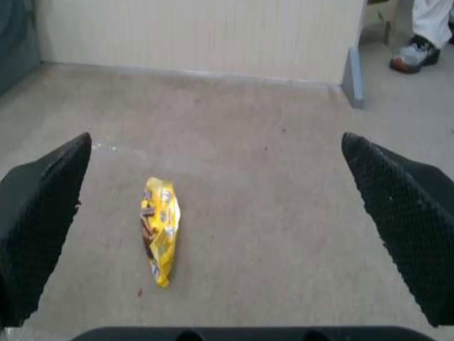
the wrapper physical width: 7 cm
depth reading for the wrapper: 54 cm
